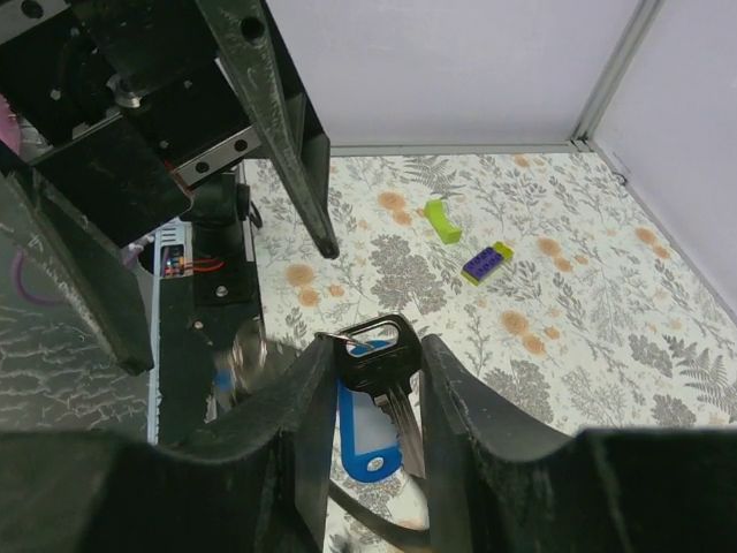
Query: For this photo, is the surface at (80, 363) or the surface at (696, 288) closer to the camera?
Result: the surface at (80, 363)
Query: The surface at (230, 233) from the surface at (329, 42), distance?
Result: 389mm
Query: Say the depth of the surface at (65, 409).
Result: 523mm
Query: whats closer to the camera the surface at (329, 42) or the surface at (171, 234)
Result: the surface at (171, 234)
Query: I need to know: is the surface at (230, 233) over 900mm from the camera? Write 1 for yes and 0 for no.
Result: 0
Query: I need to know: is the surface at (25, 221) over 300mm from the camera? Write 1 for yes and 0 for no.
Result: 0
